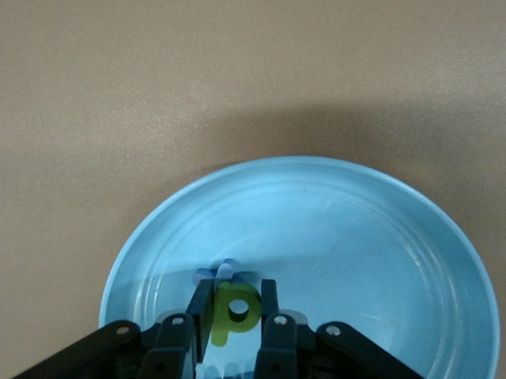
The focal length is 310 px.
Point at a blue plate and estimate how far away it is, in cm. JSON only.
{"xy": [359, 252], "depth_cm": 16.6}
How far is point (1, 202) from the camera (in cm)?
17.4
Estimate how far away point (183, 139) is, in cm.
16.3
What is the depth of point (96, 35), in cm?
15.5
